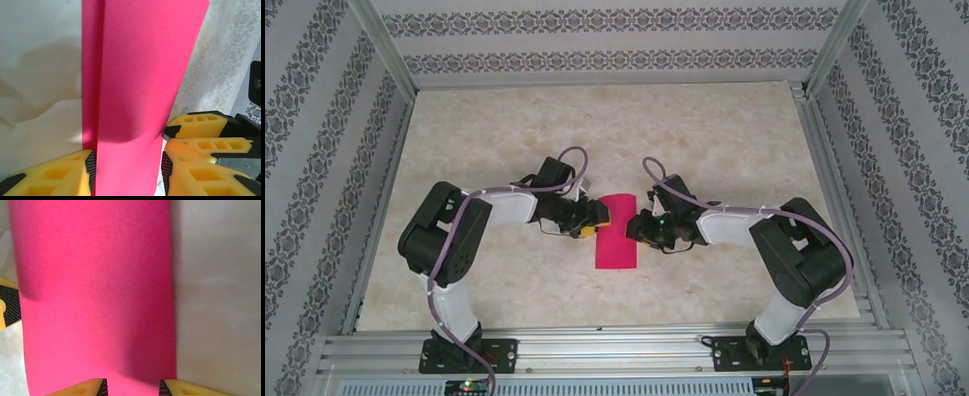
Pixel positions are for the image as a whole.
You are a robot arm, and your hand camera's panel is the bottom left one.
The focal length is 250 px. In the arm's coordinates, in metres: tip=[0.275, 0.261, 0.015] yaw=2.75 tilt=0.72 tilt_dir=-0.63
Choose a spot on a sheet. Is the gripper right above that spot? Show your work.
Sheet: at (89, 254)
Where the gripper would land: (143, 384)
Error right in the picture ≈ -0.026 m
Error up in the picture ≈ 0.048 m
Picture right, in the arm's axes = (cos(yaw), sin(yaw)) = (cos(2.75), sin(2.75)) = (-0.924, 0.382)
Picture up, in the arm's axes = (-sin(yaw), cos(yaw)) = (-0.382, -0.924)
Move = error right * picture right + error up * picture up = -0.026 * (-0.924, 0.382) + 0.048 * (-0.382, -0.924) = (0.006, -0.054) m
Goal = tip + move = (0.275, 0.261) + (0.006, -0.054) = (0.281, 0.207) m
Distance to move = sqrt(0.006^2 + (-0.054)^2) = 0.054 m
Lined up (within 0.02 m)? 0.054 >= 0.02, so no
